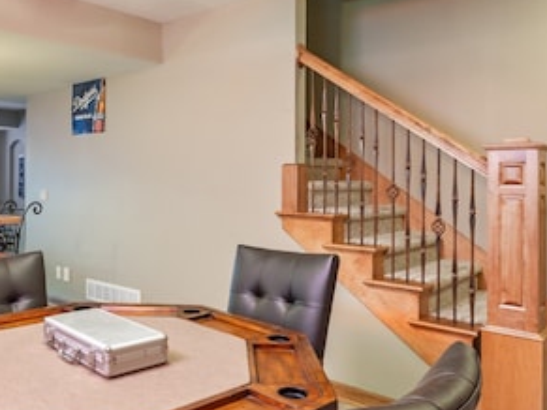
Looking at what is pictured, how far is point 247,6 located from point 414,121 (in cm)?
151

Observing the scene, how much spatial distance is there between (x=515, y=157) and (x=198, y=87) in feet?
7.41

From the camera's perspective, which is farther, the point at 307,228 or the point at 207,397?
the point at 307,228

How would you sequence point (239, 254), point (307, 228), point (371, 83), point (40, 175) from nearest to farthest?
point (239, 254)
point (307, 228)
point (371, 83)
point (40, 175)

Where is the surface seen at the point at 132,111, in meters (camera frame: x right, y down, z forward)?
(-1.23, -0.81, 4.60)

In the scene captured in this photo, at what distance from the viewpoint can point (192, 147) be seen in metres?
4.17

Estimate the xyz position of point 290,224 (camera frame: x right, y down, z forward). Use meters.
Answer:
(0.08, 0.12, 3.61)

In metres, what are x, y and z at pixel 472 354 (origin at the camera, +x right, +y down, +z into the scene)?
(0.40, 0.31, 1.24)

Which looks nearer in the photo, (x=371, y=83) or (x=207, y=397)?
(x=207, y=397)

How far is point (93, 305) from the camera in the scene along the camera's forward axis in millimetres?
2157

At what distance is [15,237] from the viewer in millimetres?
4820

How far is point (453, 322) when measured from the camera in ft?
10.1

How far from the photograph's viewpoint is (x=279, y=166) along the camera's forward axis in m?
3.71

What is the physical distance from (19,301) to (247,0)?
2.61 metres

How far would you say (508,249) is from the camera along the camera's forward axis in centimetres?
279

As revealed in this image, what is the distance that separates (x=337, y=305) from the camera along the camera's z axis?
3.53 metres

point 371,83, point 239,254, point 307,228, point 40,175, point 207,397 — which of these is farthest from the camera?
point 40,175

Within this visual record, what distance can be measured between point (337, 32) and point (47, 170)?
10.1 feet

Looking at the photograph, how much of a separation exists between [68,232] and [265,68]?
104 inches

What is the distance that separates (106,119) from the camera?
4822mm

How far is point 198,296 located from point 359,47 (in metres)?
2.31

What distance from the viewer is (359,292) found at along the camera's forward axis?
3.26m

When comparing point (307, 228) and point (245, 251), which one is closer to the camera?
point (245, 251)
